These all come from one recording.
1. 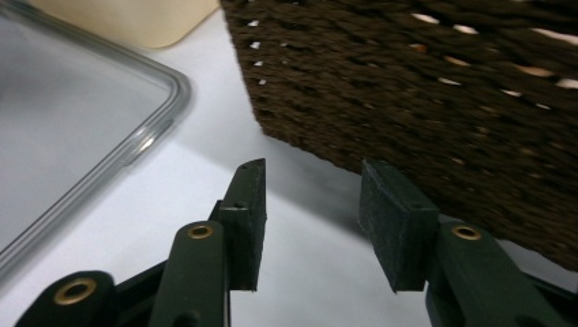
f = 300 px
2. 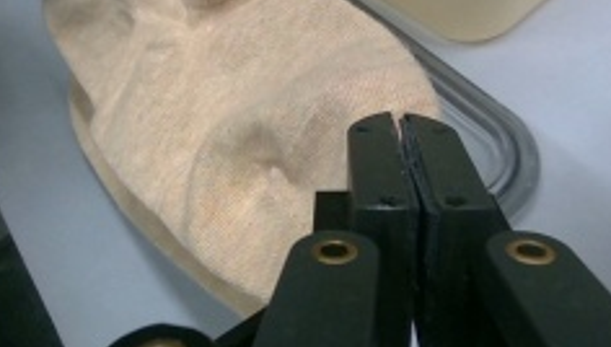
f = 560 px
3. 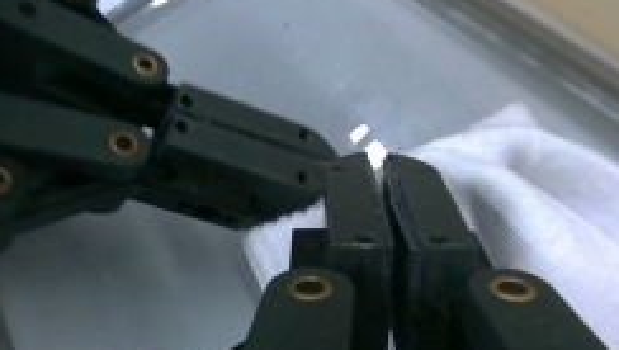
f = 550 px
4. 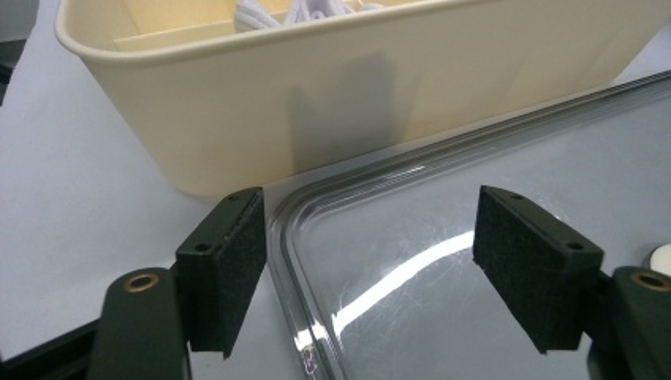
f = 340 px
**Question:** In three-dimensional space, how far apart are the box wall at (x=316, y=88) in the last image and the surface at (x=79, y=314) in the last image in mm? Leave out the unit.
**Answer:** 120

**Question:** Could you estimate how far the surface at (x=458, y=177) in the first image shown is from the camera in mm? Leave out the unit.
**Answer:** 126

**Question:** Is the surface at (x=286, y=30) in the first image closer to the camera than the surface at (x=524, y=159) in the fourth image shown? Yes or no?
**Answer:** Yes.

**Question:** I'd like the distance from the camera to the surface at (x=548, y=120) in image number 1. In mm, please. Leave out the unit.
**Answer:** 84

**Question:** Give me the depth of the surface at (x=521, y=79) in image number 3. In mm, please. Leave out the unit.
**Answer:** 158

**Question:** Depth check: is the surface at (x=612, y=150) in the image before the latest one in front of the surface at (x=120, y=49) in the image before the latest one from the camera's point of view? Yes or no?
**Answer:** No.

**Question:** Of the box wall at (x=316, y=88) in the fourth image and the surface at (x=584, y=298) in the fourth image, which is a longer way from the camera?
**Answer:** box wall at (x=316, y=88) in the fourth image

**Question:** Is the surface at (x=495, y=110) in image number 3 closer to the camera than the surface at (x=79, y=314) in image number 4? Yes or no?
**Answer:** No.

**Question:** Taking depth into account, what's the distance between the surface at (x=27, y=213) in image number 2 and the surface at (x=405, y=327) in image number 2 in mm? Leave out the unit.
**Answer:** 199

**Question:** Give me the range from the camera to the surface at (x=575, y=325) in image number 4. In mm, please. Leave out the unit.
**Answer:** 68

